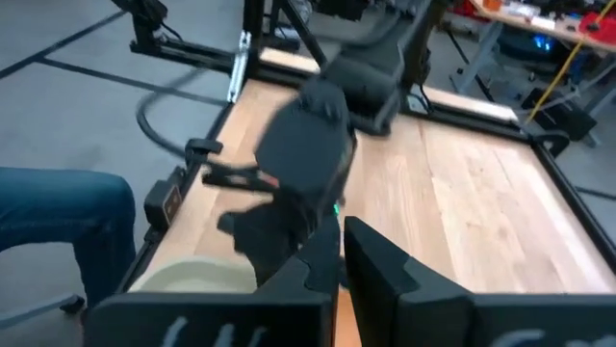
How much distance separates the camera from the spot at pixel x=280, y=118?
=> Somewhere near 0.221 meters.
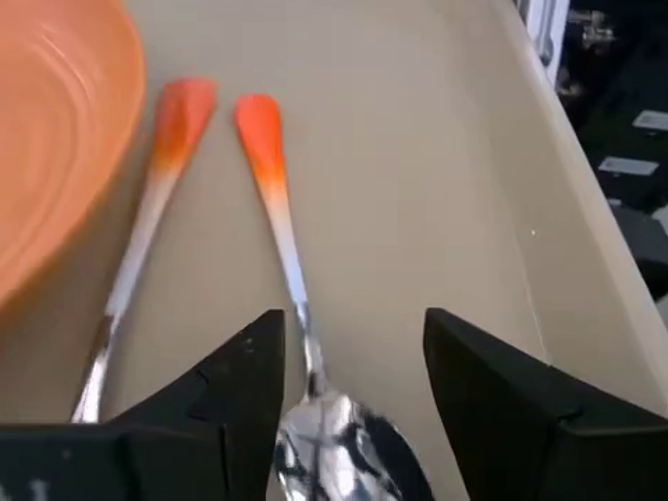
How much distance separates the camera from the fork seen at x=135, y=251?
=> Somewhere near 0.124 meters.
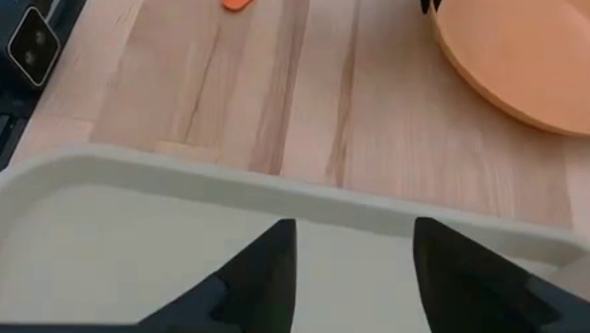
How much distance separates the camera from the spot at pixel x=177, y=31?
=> Somewhere near 0.359 meters.
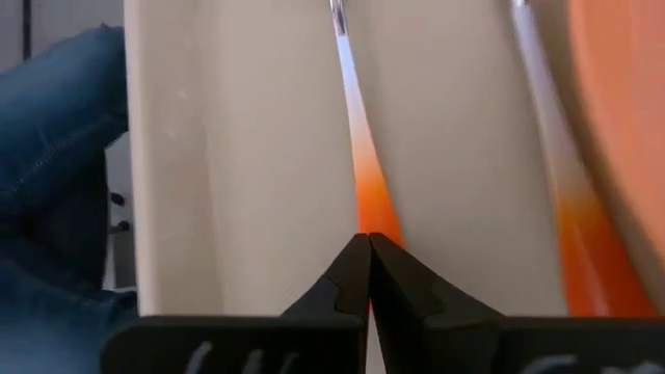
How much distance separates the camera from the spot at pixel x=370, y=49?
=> Somewhere near 0.118 meters.
